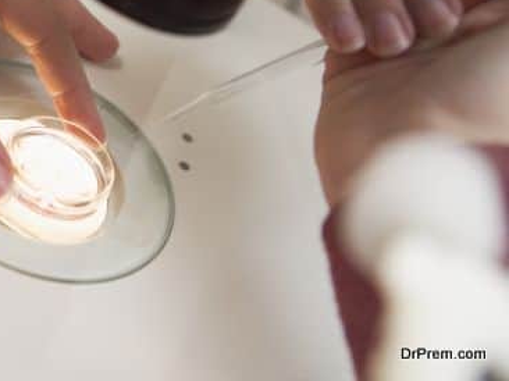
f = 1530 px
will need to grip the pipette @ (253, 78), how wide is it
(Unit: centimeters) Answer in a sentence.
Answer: The span of the pipette @ (253, 78) from edge to edge is 0.5cm.
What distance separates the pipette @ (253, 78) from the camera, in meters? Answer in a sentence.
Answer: Measured from the camera, the pipette @ (253, 78) is 0.528m away.
